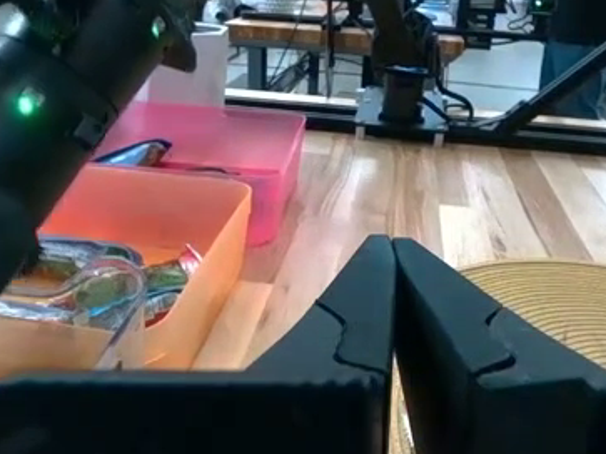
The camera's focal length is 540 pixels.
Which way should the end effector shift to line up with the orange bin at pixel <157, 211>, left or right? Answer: left
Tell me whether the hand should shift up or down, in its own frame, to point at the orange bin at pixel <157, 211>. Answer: down
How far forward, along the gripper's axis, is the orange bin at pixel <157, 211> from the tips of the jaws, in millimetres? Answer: 304
